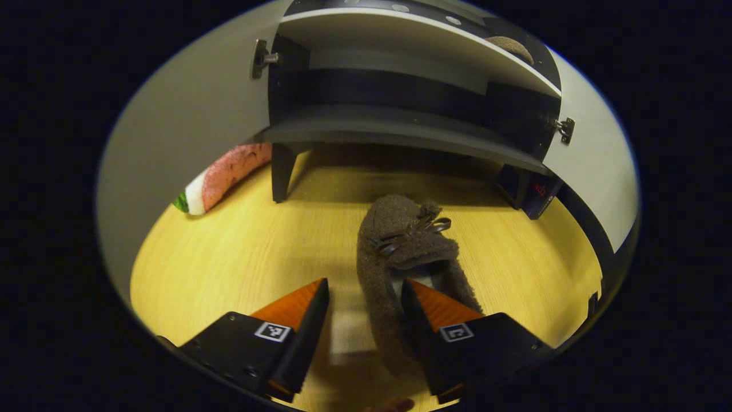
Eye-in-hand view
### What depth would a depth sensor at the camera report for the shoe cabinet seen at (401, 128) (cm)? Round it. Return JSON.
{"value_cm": 20}

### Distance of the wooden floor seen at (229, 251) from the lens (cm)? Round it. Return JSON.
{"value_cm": 18}

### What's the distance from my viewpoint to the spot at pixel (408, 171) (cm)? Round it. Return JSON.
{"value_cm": 34}

